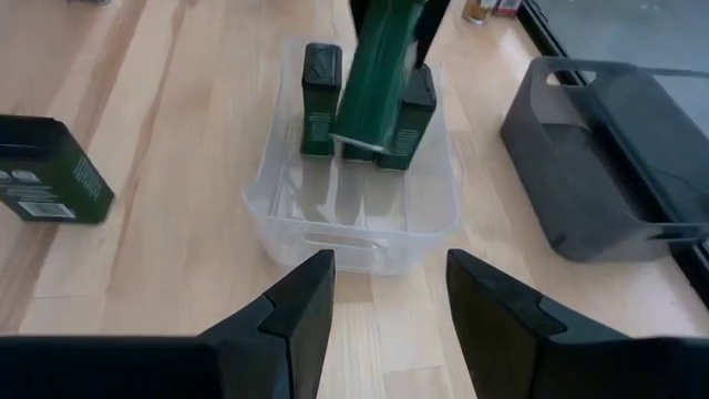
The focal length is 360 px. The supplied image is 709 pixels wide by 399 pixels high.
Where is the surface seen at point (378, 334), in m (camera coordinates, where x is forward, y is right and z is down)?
(0.259, 0.016, 0.097)

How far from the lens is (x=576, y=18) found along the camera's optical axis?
8.403 feet

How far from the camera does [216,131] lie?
1.131ft

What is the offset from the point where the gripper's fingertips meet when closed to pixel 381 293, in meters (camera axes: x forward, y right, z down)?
(0.169, 0.009, 0.053)

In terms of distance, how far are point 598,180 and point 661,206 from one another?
0.060 metres

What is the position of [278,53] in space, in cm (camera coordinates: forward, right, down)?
(42.7, -9.3, -17.6)

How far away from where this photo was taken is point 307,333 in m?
0.070

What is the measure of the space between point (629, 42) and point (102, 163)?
3211 mm

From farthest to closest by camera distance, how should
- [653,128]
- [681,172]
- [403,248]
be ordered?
[653,128] → [681,172] → [403,248]

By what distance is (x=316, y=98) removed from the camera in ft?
0.922

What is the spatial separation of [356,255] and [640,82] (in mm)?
354

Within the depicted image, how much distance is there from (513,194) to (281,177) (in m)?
0.227

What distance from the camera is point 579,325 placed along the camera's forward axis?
0.062 metres

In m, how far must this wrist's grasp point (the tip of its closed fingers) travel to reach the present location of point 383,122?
0.097

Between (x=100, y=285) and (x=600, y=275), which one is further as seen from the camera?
(x=600, y=275)

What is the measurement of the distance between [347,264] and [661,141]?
1.126ft

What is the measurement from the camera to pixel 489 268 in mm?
89

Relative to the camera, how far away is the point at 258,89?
38.7 cm

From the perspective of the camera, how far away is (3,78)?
0.342 m

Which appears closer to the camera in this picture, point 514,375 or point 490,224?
point 514,375

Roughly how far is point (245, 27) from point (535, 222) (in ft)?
1.330

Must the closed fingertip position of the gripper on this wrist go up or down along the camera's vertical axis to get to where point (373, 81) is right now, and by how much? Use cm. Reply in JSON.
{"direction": "up", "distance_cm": 8.0}

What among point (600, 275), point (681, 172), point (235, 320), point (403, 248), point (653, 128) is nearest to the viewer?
point (235, 320)

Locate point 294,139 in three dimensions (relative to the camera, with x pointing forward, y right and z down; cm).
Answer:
(35.4, -6.1, -6.1)

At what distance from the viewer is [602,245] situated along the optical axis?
0.287 metres

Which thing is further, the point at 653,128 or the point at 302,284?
the point at 653,128

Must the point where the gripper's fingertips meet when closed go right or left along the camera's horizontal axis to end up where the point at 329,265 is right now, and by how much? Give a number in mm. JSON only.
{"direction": "left", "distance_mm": 17}
